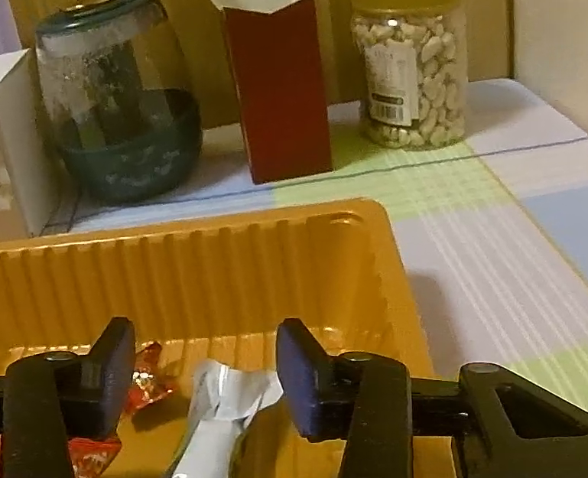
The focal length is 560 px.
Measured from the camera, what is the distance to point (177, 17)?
1.622 ft

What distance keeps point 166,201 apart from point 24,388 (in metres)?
0.39

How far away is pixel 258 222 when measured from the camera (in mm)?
298

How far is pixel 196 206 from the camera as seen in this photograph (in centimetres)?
44.3

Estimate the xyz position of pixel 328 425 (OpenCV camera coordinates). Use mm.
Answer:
(7, 32, 95)

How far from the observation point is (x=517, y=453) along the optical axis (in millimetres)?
68

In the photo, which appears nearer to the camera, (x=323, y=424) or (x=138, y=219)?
(x=323, y=424)

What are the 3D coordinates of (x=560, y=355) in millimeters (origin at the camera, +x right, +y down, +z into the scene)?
(142, 62, 276)

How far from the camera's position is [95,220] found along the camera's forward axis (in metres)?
0.45

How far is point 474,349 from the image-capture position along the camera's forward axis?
291 millimetres

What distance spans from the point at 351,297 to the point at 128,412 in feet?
0.42

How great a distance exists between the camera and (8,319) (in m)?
0.32

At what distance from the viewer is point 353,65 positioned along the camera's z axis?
54.9cm

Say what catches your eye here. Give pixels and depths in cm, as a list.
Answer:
- silver snack [219,419]: 24.3 cm

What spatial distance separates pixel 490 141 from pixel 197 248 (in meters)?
0.30

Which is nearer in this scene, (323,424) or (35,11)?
(323,424)

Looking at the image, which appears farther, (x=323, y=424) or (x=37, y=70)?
(x=37, y=70)

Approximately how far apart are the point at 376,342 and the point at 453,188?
20.8cm
